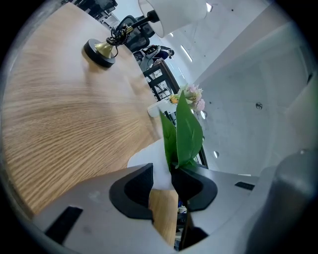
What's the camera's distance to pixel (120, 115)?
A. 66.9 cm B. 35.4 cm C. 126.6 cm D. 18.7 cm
D. 18.7 cm
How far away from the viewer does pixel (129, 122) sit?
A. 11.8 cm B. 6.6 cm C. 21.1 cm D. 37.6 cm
C. 21.1 cm
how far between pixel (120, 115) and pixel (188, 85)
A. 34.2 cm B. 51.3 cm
A. 34.2 cm
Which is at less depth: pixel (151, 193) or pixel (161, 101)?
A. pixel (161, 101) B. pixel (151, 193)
B. pixel (151, 193)
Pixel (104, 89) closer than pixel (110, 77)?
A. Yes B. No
A. Yes
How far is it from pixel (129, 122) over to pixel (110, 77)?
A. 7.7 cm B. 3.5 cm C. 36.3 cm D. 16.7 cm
D. 16.7 cm
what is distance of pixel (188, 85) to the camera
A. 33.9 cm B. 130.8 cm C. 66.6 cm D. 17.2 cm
A. 33.9 cm
